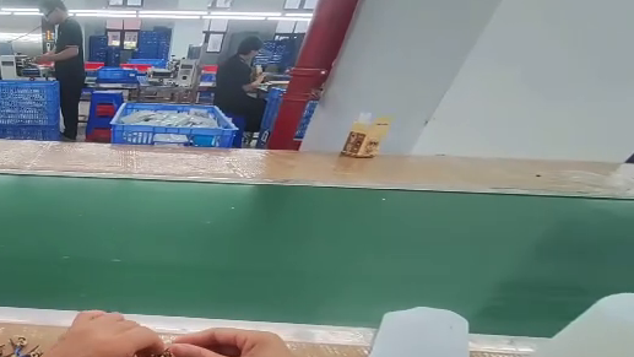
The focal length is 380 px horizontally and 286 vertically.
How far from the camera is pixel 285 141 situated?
195.0 centimetres

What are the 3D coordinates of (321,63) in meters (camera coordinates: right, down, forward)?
(-0.003, -0.584, 1.821)

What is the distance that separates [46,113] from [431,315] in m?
2.41

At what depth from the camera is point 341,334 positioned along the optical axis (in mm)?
478

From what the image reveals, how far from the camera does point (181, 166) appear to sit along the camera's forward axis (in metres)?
1.01

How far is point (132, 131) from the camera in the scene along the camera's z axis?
1232 millimetres

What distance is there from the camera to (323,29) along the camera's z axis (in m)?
1.71

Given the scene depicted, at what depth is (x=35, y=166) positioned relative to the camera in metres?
0.83

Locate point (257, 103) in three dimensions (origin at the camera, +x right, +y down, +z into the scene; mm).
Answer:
(-402, -741, 3189)

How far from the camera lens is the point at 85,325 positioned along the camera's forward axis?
0.24 metres

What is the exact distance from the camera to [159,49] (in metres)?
5.91

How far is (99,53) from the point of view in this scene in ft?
18.54

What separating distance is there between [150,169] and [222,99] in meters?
2.24

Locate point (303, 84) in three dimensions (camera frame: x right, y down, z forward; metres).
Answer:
(-0.064, -0.504, 1.849)
